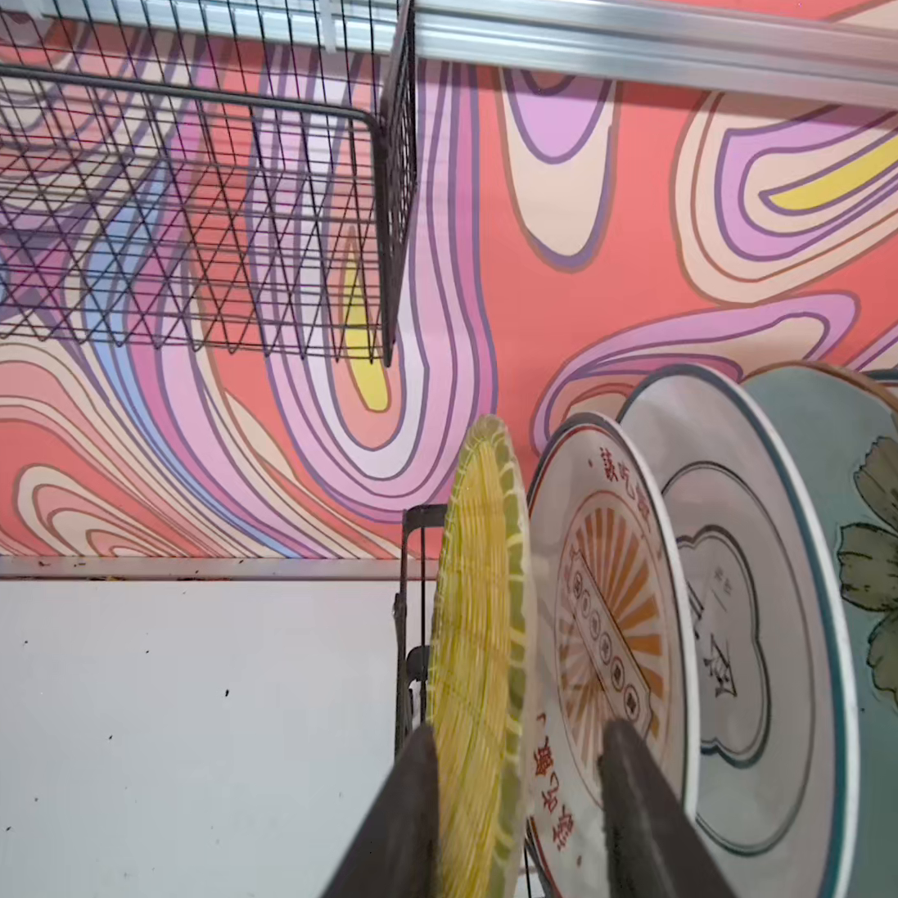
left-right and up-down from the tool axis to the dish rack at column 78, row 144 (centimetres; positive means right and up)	[-27, 9]
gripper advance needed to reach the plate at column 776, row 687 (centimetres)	6
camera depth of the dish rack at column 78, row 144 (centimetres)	33
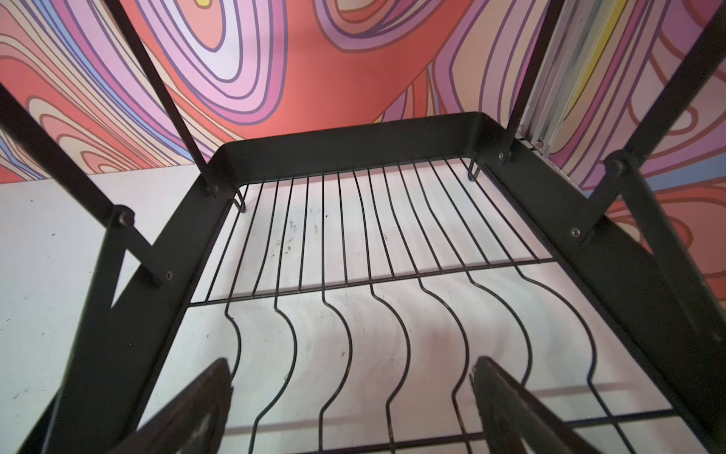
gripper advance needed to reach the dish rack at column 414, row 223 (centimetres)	15
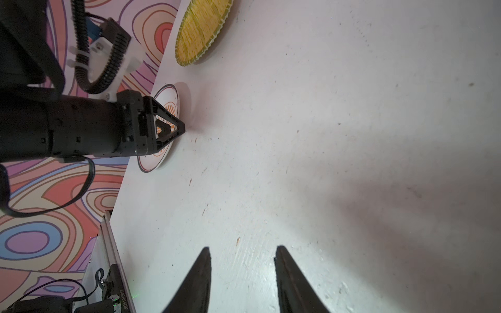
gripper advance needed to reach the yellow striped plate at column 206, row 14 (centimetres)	36
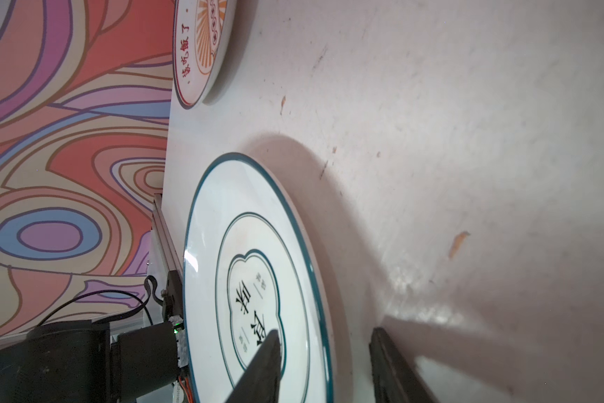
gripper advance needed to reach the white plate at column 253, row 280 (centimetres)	7
